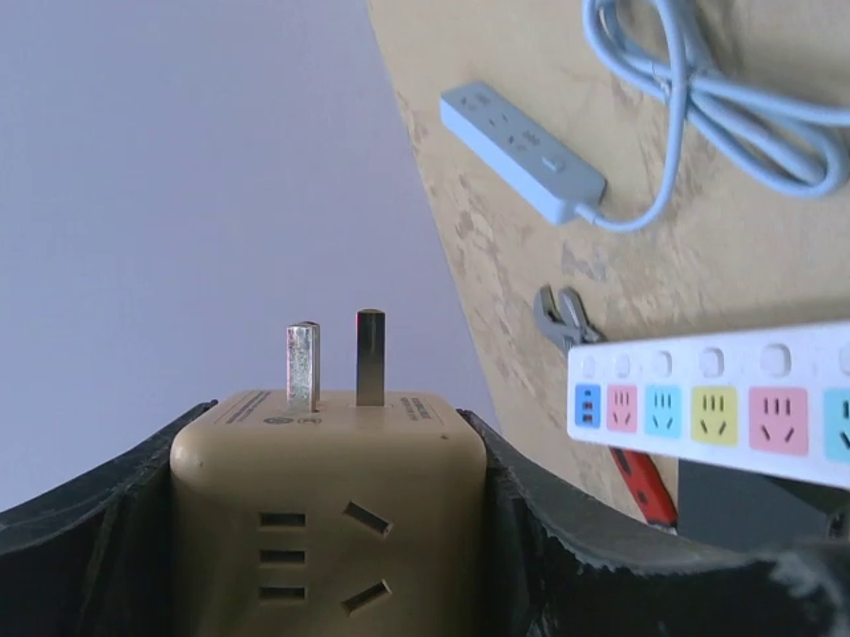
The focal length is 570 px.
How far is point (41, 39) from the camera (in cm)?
57.2
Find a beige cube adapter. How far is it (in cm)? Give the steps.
Location: (330, 485)
Opposite edges: (173, 473), (484, 473)
Apparent span = 484 - 173 = 311 px
Actual span: about 5.3 cm
Distance from the camera = focal length * actual span / apparent span = 570 * 5.3 / 311 = 9.7 cm
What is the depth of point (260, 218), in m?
0.65
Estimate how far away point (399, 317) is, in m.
0.71
